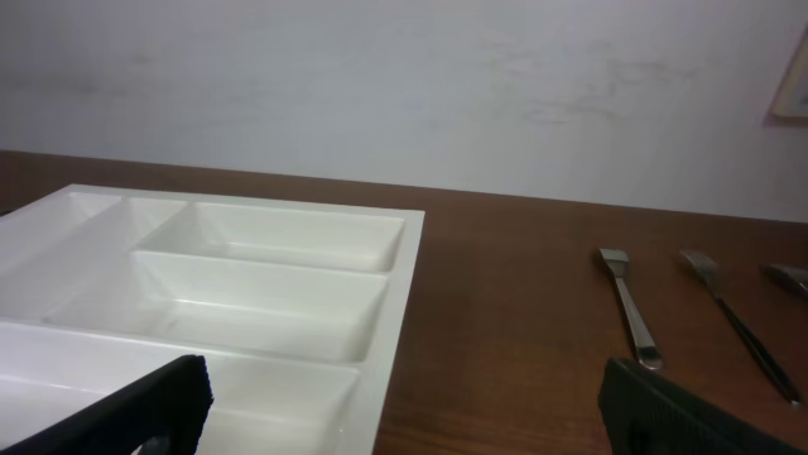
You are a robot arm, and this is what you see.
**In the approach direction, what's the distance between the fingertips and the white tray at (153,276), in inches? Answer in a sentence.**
The remaining forward travel before the fingers are even with the white tray at (153,276) is 10.0 inches.

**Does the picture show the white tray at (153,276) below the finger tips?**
No.

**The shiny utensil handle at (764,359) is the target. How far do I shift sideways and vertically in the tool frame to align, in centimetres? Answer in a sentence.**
To center the shiny utensil handle at (764,359) on the tool axis, the gripper moves 29.6 centimetres to the right and 16.6 centimetres down.

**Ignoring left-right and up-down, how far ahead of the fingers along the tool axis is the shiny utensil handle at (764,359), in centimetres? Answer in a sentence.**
The fingertips would come level with the shiny utensil handle at (764,359) after a forward move of 18.7 centimetres.

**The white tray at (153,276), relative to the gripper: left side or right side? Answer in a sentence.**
The white tray at (153,276) lies to the gripper's left.

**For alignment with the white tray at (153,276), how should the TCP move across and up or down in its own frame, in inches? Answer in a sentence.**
The alignment correction needed for the white tray at (153,276) in the gripper frame is 9.2 inches to the left and 5.1 inches down.

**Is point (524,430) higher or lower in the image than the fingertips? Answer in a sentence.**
In the image, point (524,430) appears lower than the fingertips.

